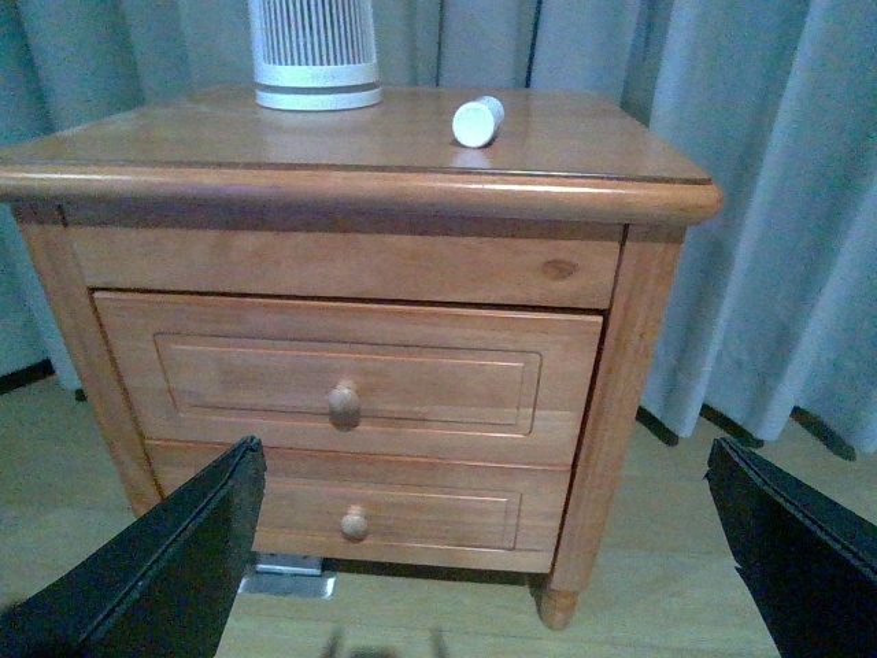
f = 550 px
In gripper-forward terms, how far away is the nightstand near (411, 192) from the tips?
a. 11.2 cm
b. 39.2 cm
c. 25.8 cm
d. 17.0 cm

c

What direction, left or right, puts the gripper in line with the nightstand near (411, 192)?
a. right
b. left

b

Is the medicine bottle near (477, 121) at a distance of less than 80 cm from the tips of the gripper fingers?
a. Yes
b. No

a

